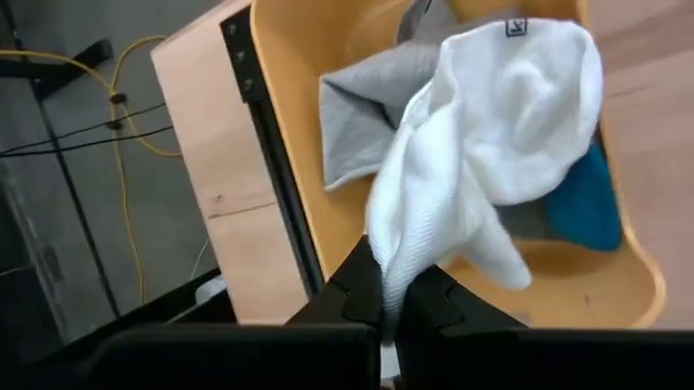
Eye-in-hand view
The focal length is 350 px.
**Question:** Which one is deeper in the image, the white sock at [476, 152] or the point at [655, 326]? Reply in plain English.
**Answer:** The point at [655, 326], by depth.

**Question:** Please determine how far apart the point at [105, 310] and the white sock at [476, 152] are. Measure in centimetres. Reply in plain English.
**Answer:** It comes to 265.4cm.

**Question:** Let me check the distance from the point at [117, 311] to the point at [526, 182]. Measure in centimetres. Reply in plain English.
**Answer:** That's roughly 253.9cm.

